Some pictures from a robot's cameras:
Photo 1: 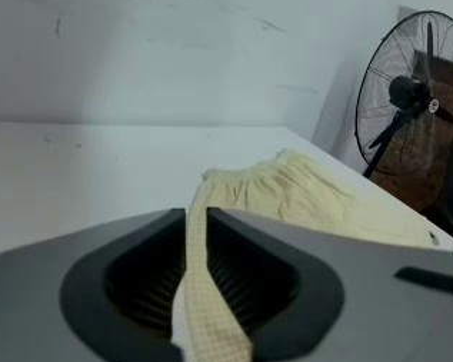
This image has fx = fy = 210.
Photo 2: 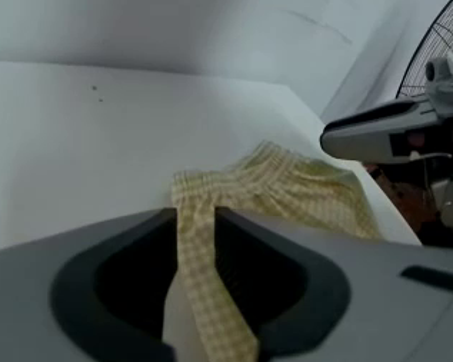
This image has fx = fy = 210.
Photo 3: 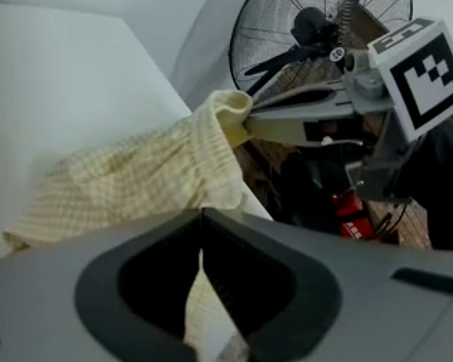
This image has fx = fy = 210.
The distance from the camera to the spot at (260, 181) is 186.2cm.
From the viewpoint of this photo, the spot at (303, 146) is 20.1cm away.
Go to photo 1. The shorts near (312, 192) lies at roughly 38.7cm from the camera.
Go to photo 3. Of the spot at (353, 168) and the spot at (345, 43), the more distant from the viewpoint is the spot at (345, 43).
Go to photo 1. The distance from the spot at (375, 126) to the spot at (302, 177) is 76.0cm.
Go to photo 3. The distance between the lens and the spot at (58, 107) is 20.1cm.
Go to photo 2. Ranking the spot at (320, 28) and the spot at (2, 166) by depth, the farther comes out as the spot at (320, 28).
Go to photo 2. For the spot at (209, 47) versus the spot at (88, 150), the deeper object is the spot at (209, 47).
